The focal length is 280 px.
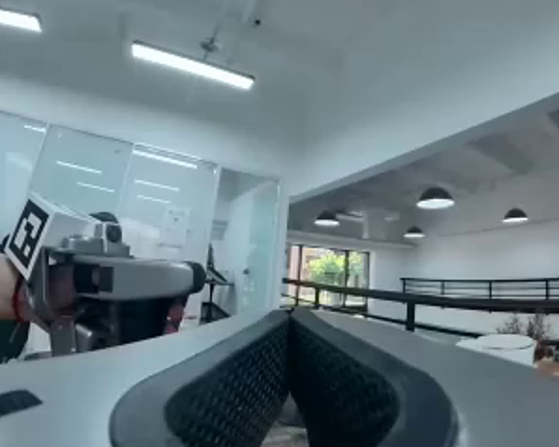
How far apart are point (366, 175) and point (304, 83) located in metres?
1.778

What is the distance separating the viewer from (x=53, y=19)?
2.508 m

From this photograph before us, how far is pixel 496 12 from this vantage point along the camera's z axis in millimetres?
1473

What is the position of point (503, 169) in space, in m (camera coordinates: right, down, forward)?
(5.200, -1.055, 5.442)

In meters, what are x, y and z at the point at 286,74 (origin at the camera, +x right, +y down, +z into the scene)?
(0.085, -2.071, 3.590)

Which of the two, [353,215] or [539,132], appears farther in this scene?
[353,215]

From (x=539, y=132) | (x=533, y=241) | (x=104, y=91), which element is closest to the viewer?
(x=104, y=91)

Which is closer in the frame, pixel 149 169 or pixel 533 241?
pixel 149 169

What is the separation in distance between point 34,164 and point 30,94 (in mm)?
973

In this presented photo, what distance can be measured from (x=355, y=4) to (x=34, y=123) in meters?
4.144

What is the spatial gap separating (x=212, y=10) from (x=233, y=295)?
451.9cm

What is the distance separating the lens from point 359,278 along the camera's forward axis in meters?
7.994

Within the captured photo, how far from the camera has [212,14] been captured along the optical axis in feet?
8.692

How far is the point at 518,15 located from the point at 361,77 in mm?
1892

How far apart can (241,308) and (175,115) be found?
10.758ft

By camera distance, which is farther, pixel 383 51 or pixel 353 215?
pixel 353 215

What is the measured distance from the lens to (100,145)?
10.330 ft

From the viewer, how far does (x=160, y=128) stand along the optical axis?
3.472m

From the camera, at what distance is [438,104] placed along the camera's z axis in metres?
2.035

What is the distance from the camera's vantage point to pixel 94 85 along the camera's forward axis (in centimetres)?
310.8

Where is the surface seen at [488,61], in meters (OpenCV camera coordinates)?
(1.583, -1.156, 1.593)

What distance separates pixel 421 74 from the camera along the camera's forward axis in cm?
220.3

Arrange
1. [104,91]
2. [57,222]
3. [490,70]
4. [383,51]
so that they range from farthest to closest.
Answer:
[104,91] → [383,51] → [490,70] → [57,222]
